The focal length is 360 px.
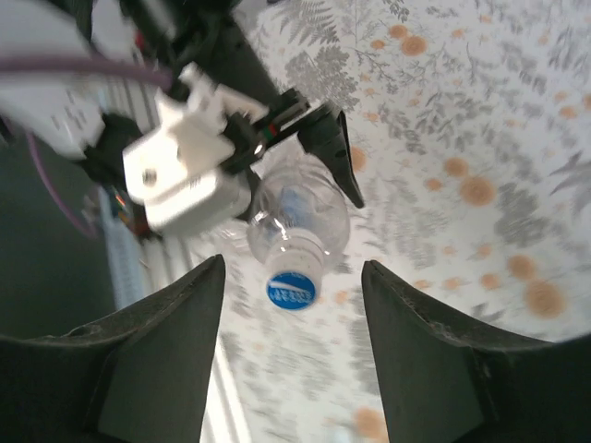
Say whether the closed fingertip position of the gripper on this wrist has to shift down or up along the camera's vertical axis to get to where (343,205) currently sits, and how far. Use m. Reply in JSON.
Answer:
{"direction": "up", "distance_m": 0.028}

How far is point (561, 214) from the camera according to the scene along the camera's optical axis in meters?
0.430

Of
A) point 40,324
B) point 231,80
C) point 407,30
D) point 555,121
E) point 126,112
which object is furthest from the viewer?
point 126,112

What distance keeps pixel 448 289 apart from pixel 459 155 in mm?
182

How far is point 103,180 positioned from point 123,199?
107 millimetres

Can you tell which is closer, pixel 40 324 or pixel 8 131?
pixel 40 324

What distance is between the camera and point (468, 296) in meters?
0.421

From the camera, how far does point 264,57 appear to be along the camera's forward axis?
627mm

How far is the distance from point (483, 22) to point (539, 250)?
1.198ft

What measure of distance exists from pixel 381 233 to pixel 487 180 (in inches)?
5.97

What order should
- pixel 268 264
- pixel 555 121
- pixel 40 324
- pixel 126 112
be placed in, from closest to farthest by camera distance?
pixel 268 264, pixel 555 121, pixel 40 324, pixel 126 112

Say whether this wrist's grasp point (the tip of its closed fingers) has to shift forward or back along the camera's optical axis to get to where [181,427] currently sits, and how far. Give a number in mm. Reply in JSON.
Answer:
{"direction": "back", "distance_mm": 56}

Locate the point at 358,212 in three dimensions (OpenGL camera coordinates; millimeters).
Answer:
(82, 10, -487)

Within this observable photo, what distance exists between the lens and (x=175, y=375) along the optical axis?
89 mm

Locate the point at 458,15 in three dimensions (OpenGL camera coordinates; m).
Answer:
(0.255, 0.325, -0.570)

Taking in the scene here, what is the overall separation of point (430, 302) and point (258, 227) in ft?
0.446

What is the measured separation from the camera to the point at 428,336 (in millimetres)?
73

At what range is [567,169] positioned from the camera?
1.467ft

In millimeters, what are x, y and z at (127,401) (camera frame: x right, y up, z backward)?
(-31, -33, -65)

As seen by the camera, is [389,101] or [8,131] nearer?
[389,101]

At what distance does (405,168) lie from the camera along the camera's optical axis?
0.495 metres

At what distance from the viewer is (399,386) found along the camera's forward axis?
95 mm

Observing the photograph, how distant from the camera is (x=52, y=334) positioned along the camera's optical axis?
1.715 ft

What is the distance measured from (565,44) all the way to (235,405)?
659 millimetres

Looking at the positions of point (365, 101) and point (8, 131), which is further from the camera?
point (8, 131)

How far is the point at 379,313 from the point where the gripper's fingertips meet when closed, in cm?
4.4

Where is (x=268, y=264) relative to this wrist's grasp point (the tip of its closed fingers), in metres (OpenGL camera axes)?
(-0.013, -0.004, -0.039)
